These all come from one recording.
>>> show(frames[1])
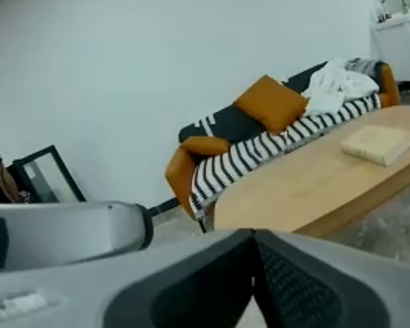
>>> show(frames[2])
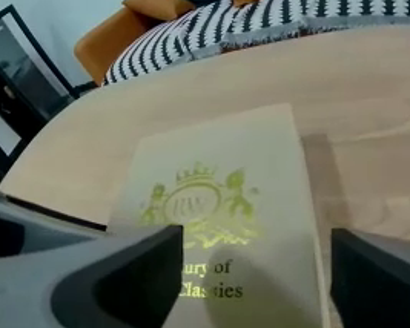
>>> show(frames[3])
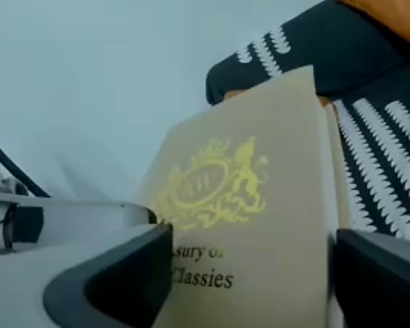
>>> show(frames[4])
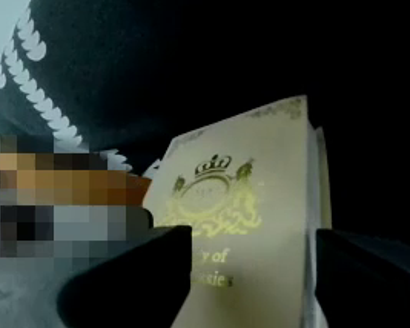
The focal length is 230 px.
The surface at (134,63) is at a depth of 0.23 meters.
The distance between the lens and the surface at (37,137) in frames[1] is 2.10 meters.
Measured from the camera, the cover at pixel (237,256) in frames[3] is 0.10 meters away.
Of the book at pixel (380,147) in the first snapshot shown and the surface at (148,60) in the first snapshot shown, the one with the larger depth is the surface at (148,60) in the first snapshot shown.
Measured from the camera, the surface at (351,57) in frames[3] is 0.57 meters away.
